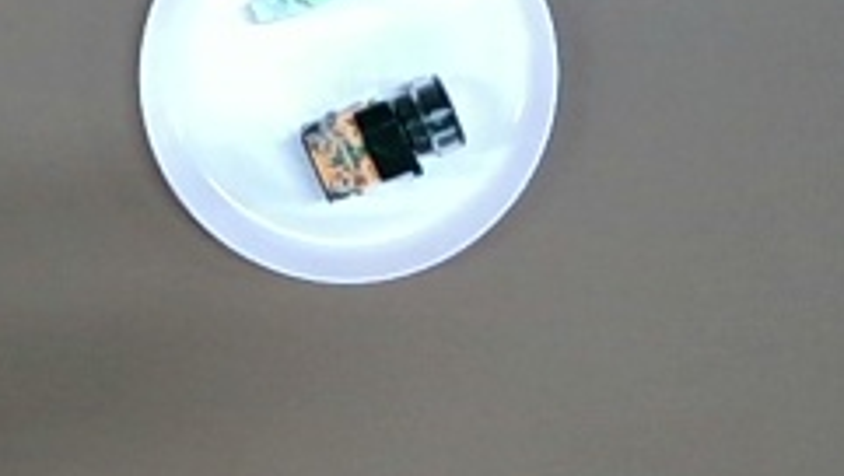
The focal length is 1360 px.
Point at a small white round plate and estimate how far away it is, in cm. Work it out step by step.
Position in the image: (239, 85)
Edges: (141, 75), (555, 75)
Span in the image = 555 − 141 = 414 px
Physical span ≈ 18.3 cm
Distance from the camera = focal length × physical span ÷ span in the image = 1360 × 18.3 ÷ 414 = 60.1 cm
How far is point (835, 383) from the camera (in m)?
0.632
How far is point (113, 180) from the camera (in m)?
0.615
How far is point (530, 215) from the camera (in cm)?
62.2
